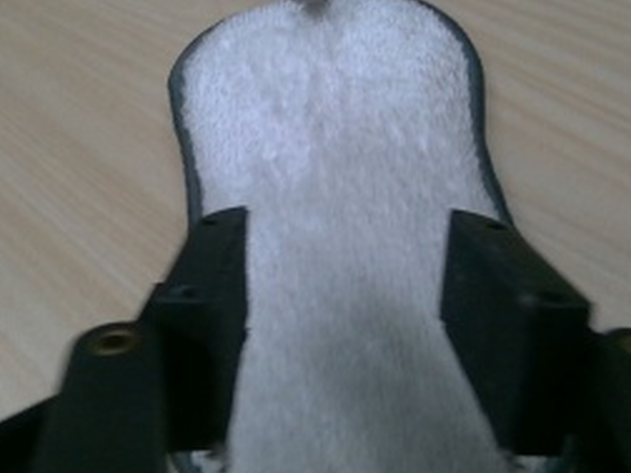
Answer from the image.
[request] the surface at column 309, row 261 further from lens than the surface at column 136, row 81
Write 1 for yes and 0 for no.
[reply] 0
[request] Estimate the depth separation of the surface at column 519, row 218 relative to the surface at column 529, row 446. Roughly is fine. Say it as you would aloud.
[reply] Eight centimetres.
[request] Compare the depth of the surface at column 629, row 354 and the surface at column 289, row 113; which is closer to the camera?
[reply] The surface at column 629, row 354.
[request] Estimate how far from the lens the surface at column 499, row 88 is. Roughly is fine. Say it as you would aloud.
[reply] Eighteen centimetres.
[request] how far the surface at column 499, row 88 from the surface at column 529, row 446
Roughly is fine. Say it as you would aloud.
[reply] Thirteen centimetres.
